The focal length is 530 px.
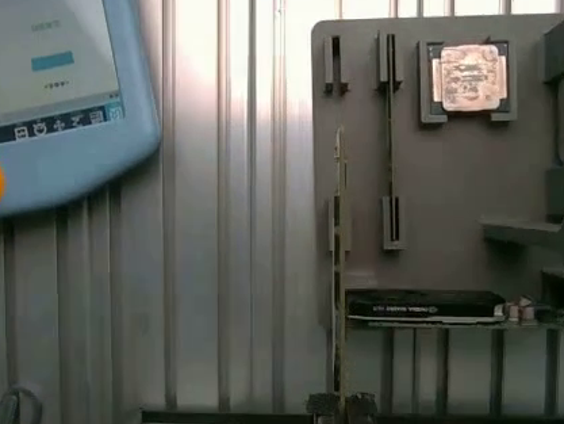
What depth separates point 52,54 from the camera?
36.4cm

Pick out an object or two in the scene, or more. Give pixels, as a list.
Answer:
- ram (338, 256)

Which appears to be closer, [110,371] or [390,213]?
[390,213]

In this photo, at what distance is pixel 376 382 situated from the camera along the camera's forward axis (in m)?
0.378

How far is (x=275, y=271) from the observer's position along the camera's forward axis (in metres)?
0.382

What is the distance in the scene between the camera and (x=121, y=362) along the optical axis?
1.281 ft

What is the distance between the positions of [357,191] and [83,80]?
0.197 meters

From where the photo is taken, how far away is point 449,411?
37.3cm

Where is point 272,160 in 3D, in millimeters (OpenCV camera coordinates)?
(-6, -36, 383)

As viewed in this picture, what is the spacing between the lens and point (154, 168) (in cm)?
38.9

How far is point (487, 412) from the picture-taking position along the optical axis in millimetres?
371

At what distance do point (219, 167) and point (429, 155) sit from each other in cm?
14.8

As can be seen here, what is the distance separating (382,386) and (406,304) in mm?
108

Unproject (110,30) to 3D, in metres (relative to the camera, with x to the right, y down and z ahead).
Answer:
(-0.112, -0.118, 0.358)

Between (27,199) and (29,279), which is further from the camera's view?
(29,279)

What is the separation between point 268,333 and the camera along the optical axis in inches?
15.06

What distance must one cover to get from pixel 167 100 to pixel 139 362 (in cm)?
19.0

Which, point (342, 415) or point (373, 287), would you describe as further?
point (373, 287)
